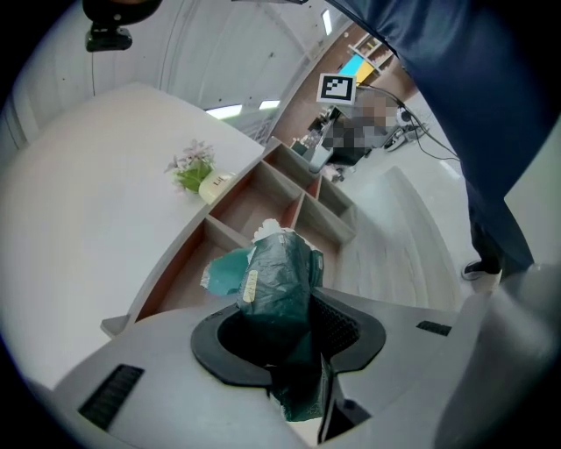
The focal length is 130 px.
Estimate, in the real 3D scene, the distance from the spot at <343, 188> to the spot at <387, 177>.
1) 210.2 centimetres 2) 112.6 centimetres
1)
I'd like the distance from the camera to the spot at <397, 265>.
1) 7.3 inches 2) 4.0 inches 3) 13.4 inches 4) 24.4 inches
3)
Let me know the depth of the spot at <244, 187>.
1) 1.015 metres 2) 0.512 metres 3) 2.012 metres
2)
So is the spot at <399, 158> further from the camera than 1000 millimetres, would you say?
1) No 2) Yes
2)
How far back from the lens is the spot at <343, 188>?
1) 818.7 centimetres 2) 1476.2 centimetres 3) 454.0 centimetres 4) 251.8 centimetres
4)
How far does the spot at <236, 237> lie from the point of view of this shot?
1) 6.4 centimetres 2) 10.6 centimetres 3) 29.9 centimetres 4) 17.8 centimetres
3)
